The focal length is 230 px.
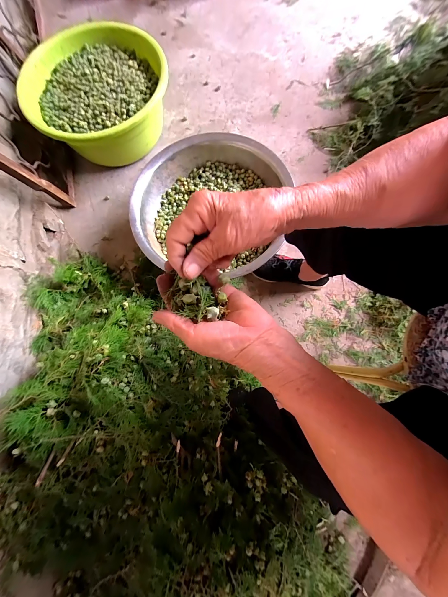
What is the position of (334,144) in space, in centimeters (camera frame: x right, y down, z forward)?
(38.2, -53.4, 79.2)

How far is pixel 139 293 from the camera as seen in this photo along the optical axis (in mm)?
669

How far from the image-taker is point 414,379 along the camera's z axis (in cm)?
38.2

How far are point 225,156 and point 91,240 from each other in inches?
21.00

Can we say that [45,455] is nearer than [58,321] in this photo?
Yes

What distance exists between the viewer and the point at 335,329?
0.675 m

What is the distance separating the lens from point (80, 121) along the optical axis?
69.9 centimetres

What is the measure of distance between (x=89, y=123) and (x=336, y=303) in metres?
0.934

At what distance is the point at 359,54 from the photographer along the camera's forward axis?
84.0 cm

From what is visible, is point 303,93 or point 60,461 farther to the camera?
point 303,93

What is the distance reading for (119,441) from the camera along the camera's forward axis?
0.471m

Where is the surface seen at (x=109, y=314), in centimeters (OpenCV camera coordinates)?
(-31.4, 4.4, 62.4)

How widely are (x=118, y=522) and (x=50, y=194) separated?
898 mm

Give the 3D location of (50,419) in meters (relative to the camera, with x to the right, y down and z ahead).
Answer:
(-0.360, 0.251, 0.476)

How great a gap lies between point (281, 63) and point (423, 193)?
3.536ft

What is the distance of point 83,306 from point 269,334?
2.213 feet

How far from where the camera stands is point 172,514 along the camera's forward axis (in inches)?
17.03

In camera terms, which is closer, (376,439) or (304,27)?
(376,439)

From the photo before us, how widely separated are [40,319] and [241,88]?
1.068 m

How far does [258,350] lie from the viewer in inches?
8.28

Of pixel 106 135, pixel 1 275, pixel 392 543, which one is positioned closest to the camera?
pixel 392 543

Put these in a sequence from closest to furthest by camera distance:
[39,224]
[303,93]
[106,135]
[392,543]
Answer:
[392,543] < [106,135] < [39,224] < [303,93]

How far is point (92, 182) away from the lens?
80.8 cm
